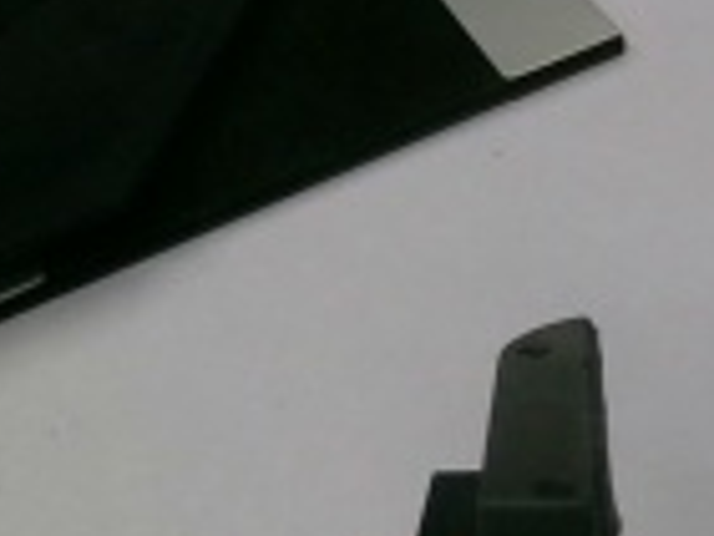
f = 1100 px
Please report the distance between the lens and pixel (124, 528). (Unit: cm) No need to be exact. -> 20
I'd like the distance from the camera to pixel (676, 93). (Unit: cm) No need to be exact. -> 23
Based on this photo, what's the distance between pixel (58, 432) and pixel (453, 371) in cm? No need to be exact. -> 7
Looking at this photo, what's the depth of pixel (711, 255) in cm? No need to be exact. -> 20
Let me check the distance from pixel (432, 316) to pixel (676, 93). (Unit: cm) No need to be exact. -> 7
